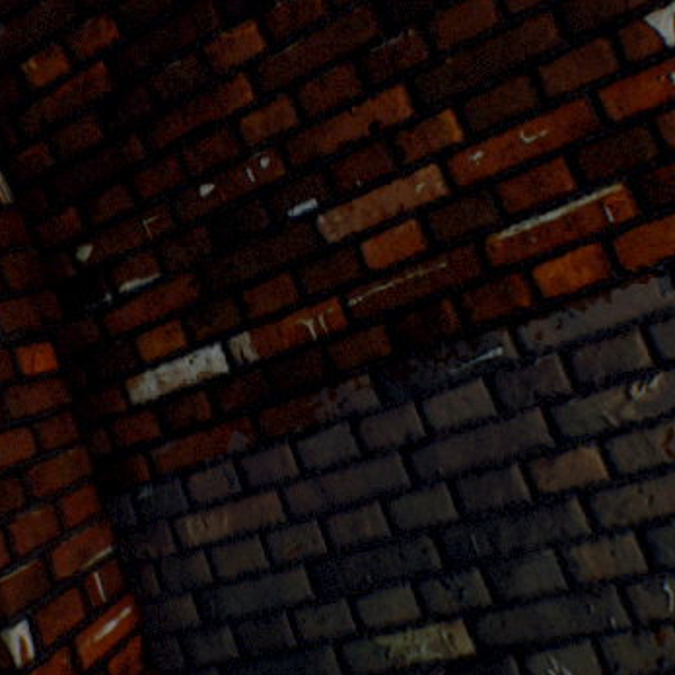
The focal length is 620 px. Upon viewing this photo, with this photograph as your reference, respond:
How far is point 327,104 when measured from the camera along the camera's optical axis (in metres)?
1.33

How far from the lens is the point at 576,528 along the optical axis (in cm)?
136

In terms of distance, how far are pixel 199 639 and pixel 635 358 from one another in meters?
1.21

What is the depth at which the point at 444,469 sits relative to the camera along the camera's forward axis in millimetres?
1412

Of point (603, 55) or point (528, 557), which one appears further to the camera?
point (528, 557)

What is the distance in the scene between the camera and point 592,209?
4.13 ft

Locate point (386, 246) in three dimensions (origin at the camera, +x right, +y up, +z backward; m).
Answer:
(0.10, 0.21, -1.37)

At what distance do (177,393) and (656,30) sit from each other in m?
1.30

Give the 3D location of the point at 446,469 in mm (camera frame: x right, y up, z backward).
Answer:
(227, -273, -1410)

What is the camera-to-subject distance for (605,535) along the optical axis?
53.0 inches

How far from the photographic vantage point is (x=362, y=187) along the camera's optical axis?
1359 millimetres

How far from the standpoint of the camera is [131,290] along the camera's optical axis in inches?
60.7

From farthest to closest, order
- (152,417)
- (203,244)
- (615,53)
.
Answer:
(152,417), (203,244), (615,53)

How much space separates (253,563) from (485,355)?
746 millimetres

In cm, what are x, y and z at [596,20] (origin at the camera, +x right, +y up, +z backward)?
(50, 62, -119)

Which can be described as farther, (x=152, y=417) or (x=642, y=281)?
(x=152, y=417)

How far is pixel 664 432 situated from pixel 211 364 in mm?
973

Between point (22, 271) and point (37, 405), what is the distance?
34cm

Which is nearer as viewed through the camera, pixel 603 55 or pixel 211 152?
pixel 603 55

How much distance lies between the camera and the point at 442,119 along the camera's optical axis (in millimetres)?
1292

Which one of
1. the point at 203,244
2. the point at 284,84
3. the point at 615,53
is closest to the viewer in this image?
the point at 615,53

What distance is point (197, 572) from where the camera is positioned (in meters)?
1.60

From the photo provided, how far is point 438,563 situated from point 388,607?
0.53 ft
